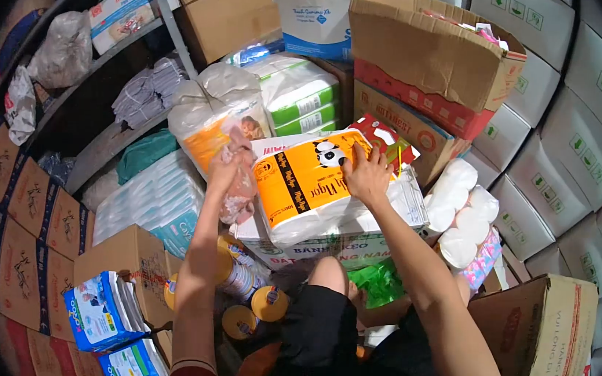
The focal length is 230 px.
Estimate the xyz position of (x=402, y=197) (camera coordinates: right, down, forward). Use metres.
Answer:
(0.257, 0.025, 0.532)

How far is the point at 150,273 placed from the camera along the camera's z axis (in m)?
0.64

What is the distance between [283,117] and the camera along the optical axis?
77.0 centimetres

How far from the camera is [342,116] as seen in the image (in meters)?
1.01

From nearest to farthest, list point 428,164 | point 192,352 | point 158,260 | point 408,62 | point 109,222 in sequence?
point 192,352 < point 408,62 < point 428,164 < point 158,260 < point 109,222

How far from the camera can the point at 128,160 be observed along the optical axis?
1.04 metres

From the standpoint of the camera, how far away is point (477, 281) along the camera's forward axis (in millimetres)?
580

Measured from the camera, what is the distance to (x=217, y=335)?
2.079ft

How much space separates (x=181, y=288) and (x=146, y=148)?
110.9 centimetres

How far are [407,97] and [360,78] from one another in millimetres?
195

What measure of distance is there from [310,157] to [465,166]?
0.56 m

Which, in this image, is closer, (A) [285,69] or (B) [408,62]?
(B) [408,62]

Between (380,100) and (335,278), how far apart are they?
0.55 m

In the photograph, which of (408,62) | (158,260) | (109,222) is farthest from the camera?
(109,222)

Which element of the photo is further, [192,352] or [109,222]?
[109,222]

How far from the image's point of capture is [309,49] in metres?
0.79

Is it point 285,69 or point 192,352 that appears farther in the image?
point 285,69

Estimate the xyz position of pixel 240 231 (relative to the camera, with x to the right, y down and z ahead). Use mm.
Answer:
(-153, 109, 547)

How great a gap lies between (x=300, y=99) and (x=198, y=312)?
70.0cm

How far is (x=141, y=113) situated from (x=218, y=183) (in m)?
0.90

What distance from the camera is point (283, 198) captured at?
0.45 meters

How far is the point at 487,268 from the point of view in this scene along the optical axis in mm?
606

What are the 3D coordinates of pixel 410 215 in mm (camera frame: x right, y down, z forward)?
(269, 68, 505)
